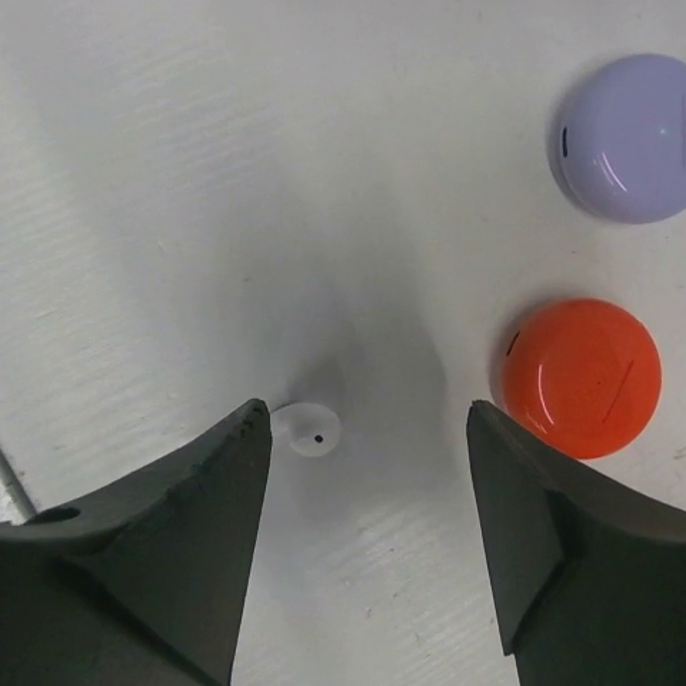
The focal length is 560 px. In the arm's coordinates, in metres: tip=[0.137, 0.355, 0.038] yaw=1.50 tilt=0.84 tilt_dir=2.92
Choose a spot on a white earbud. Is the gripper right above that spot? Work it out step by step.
White earbud: pixel (305, 425)
Where the gripper would land: (359, 401)
Error right in the picture ≈ -0.017 m
Error up in the picture ≈ -0.006 m
Picture right, in the arm's axes = (cos(yaw), sin(yaw)) = (cos(1.50), sin(1.50)) = (0.071, 0.997)
Picture up, in the arm's axes = (-sin(yaw), cos(yaw)) = (-0.997, 0.071)
Move = error right × picture right + error up × picture up = -0.017 × (0.071, 0.997) + (-0.006) × (-0.997, 0.071) = (0.005, -0.017) m
New position = tip + move = (0.137, 0.355) + (0.005, -0.017) = (0.142, 0.338) m
Length of the move = √(0.005² + (-0.017)²) = 0.018 m
Lined up (within 0.02 m)? 0.018 < 0.02, so yes
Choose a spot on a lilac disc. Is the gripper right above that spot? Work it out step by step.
Lilac disc: pixel (640, 129)
Where the gripper would land: (359, 401)
Error right in the picture ≈ 0.079 m
Error up in the picture ≈ 0.080 m
Picture right, in the arm's axes = (cos(yaw), sin(yaw)) = (cos(1.50), sin(1.50)) = (0.071, 0.997)
Picture up, in the arm's axes = (-sin(yaw), cos(yaw)) = (-0.997, 0.071)
Move = error right × picture right + error up × picture up = 0.079 × (0.071, 0.997) + 0.080 × (-0.997, 0.071) = (-0.074, 0.084) m
New position = tip + move = (0.137, 0.355) + (-0.074, 0.084) = (0.063, 0.439) m
Length of the move = √((-0.074)² + 0.084²) = 0.112 m
Lined up (within 0.02 m)? 0.112 ≥ 0.02, so no
